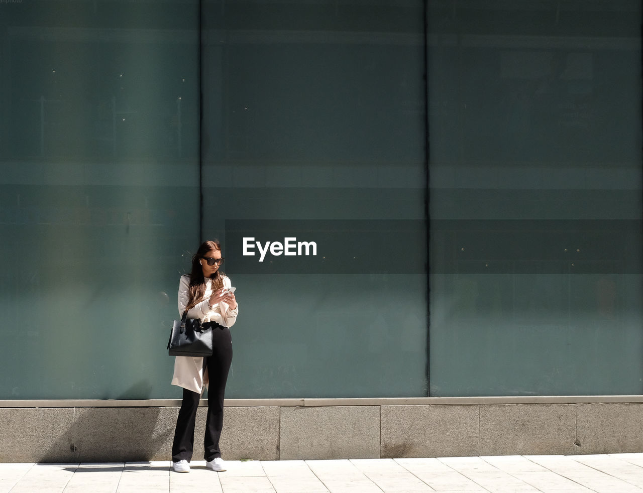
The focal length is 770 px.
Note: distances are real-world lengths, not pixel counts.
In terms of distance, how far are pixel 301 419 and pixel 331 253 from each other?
5.38 feet

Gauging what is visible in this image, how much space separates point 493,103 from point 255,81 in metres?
2.42

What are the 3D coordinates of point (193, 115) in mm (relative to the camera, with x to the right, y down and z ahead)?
(-1257, -1281, 7535)

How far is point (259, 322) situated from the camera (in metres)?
7.53

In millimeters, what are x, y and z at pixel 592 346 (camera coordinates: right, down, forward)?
(2756, 1014, 7824)

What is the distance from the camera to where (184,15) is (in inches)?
298

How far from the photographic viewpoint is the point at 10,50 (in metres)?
7.39

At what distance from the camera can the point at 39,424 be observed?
714 centimetres

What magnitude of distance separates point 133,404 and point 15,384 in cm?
113

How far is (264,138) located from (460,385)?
10.3 feet

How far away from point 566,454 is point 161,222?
4601 mm

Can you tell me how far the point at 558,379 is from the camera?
7766mm

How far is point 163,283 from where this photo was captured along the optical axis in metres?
7.46

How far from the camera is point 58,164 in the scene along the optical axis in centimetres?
739

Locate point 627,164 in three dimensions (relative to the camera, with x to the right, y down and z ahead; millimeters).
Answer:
(3136, -841, 7883)

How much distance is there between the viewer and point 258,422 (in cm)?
736

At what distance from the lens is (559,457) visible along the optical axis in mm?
7559

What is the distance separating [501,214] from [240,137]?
2716mm
